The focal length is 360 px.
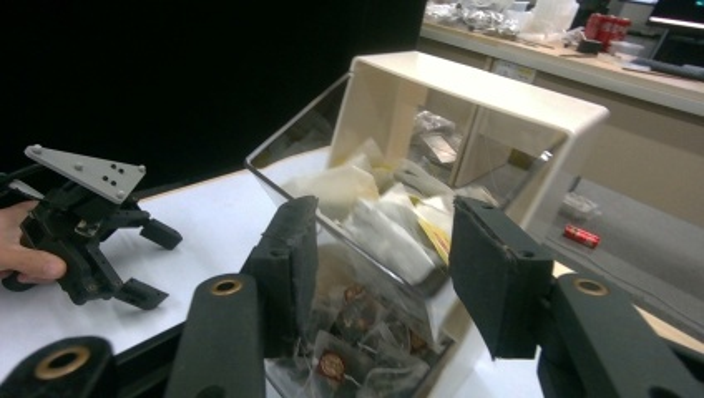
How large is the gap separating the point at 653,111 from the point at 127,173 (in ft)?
5.035

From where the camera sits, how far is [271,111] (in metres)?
1.201

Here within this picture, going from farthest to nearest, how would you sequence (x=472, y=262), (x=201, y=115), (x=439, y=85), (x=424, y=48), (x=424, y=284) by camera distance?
(x=424, y=48), (x=201, y=115), (x=439, y=85), (x=424, y=284), (x=472, y=262)

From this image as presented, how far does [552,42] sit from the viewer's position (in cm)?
158.0

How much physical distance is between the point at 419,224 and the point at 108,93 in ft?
3.085

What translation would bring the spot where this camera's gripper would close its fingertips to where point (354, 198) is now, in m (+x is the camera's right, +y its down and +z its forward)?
(-0.007, -0.007, 0.097)

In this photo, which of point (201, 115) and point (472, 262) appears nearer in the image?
point (472, 262)

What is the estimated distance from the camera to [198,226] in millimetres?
450

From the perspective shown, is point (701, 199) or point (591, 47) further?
point (591, 47)

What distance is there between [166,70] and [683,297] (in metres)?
1.975

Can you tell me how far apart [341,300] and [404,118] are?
16.0cm

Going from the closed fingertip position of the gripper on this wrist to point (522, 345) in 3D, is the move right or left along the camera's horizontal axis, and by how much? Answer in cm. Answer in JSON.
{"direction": "right", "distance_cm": 2.7}

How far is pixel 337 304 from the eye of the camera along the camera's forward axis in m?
0.305

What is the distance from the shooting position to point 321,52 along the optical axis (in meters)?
1.194

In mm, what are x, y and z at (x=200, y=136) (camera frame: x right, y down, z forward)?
(-453, -186, 1078)

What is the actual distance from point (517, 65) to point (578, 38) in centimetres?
36.1

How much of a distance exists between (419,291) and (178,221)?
399mm

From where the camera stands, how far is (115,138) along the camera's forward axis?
0.909 meters

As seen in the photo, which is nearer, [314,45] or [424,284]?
[424,284]

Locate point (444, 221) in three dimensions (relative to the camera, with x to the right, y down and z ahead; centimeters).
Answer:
(4.9, 1.2, 19.3)

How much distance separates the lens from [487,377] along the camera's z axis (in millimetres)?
326

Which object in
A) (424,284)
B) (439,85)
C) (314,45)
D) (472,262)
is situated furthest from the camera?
(314,45)

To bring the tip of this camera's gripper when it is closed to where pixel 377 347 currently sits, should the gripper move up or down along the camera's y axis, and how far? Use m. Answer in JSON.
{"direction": "down", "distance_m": 0.105}

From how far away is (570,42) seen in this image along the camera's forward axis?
1.580m

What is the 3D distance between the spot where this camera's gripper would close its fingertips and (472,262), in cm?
3.4

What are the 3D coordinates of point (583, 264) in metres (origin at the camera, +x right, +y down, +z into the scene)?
(0.971, 0.275, 1.499)

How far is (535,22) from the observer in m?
1.591
